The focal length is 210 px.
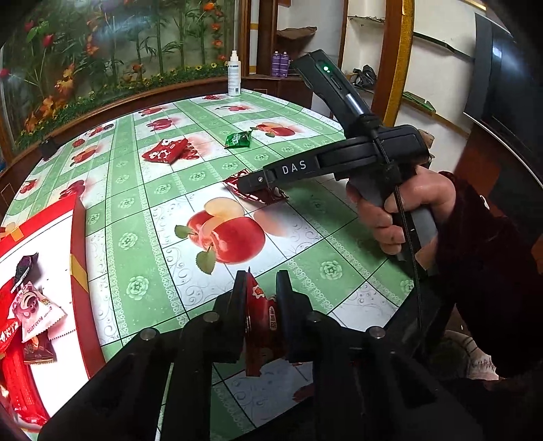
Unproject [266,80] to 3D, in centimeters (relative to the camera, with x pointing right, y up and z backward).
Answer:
(4.2, 104.1, -128.1)

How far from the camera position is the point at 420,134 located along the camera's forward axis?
9.8cm

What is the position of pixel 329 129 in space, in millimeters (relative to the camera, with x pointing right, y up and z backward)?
(155, 210, -423)

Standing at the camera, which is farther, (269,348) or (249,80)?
(249,80)

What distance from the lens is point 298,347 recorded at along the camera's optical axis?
2.59 inches

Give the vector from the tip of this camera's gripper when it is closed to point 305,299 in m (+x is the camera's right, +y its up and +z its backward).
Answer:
(0.022, -0.002, 0.037)

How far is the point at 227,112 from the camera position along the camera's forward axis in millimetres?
478

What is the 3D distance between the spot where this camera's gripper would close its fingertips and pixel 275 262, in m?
0.048

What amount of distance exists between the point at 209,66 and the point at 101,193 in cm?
138.9

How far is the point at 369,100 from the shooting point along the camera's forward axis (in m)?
1.062

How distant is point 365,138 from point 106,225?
0.874 feet

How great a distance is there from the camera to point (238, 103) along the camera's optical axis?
1.835 feet

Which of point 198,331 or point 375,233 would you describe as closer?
point 198,331

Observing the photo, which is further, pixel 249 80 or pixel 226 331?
pixel 249 80

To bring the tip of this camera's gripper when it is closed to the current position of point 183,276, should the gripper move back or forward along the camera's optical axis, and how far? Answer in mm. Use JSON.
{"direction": "forward", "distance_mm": 31}

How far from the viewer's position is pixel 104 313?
126mm

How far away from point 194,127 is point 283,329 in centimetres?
44.2

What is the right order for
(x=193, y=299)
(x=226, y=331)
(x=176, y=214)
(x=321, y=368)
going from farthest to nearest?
(x=176, y=214) → (x=193, y=299) → (x=226, y=331) → (x=321, y=368)

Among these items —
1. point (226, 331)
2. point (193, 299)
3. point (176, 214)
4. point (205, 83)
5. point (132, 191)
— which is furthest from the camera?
point (205, 83)

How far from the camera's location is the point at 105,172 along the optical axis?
0.911 feet

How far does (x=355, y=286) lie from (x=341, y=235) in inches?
2.28

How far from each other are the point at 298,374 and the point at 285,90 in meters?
1.679

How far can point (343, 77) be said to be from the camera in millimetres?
112

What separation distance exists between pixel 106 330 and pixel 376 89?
150.9cm

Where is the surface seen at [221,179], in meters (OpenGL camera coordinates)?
(-0.051, 0.055, -0.261)

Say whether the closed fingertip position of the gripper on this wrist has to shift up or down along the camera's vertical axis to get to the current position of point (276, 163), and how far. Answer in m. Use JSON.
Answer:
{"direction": "up", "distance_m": 0.079}

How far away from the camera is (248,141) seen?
325 millimetres
